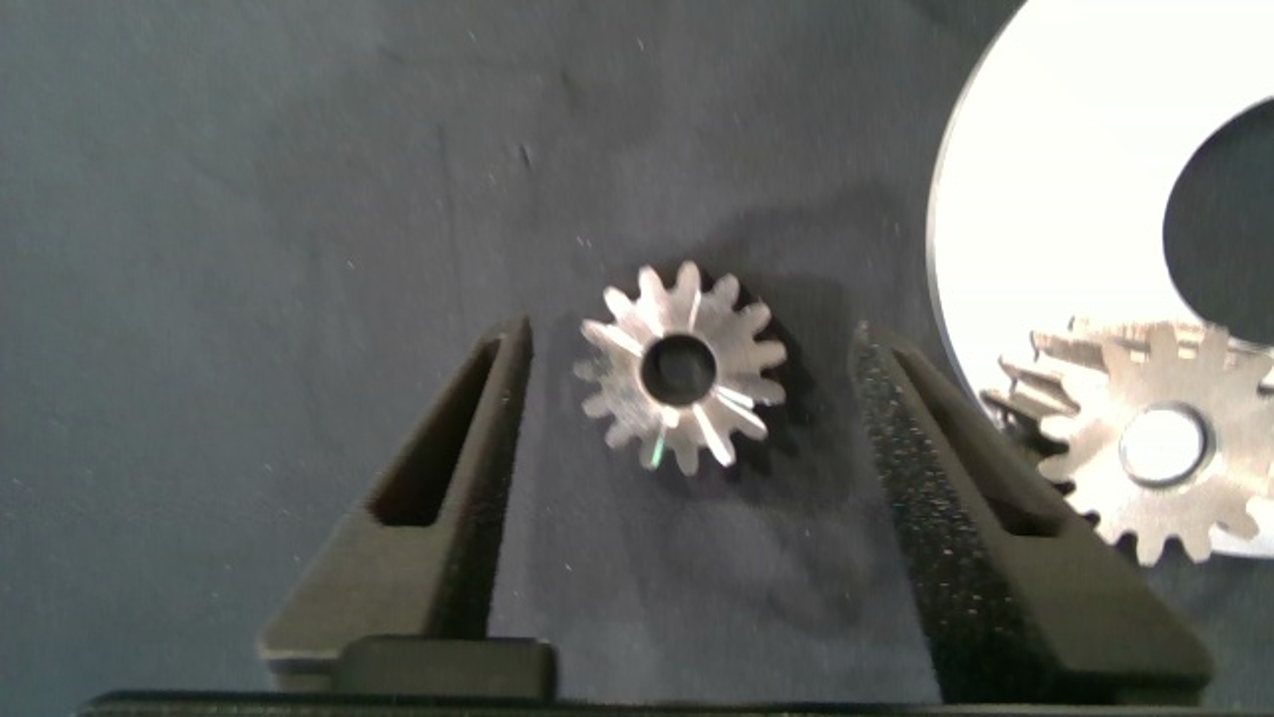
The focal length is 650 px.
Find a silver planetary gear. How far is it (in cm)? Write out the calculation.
Position in the image: (679, 365)
Edge pixels: (669, 450), (697, 266)
Size in pixels = √((697 − 669)² + (450 − 266)²) = 186 px
Real size ≈ 3.7 cm
Depth = focal length × real size ÷ size in pixels = 650 × 3.7 ÷ 186 = 12.9 cm
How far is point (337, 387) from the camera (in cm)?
16.4
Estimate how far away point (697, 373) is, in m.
0.135
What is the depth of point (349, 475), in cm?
16.7
